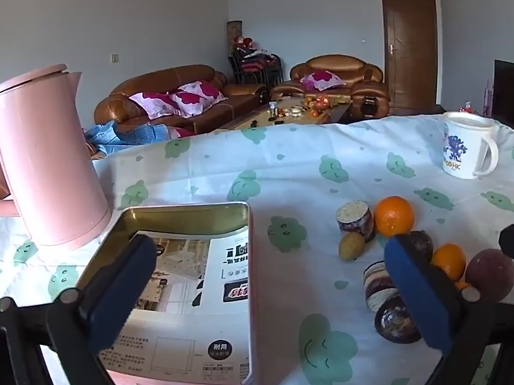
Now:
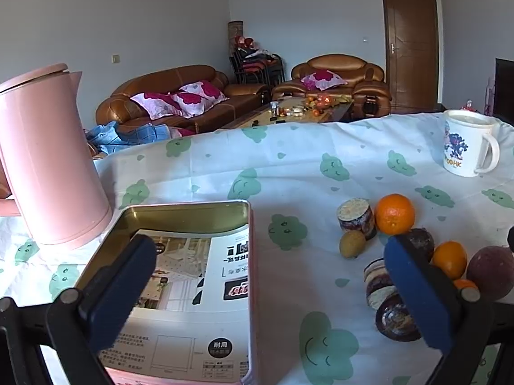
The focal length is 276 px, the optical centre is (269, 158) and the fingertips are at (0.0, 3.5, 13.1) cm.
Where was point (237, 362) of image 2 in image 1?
[237, 364]
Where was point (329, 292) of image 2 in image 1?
[328, 294]
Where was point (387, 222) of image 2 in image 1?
[387, 225]
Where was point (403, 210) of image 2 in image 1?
[402, 213]
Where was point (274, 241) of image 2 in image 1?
[273, 243]
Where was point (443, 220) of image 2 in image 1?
[442, 222]
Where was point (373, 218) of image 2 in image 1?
[373, 220]
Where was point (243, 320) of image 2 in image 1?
[242, 323]
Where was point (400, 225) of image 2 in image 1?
[399, 227]
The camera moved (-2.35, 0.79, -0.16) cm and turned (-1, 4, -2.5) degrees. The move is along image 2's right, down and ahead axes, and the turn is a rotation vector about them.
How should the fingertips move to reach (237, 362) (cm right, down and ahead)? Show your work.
Same point in image 1: (237, 364)
Lens distortion: too large to triangulate
Depth ≈ 15.7 cm
Right of the camera ≈ -2.3 cm
Down from the camera ≈ 14.7 cm
Offset = (right, down, depth) - fingertips = (-2.3, 14.7, 15.7) - (0.0, 3.5, 13.1) = (-2.3, 11.2, 2.6) cm
Would the fingertips close on that exact spot? no
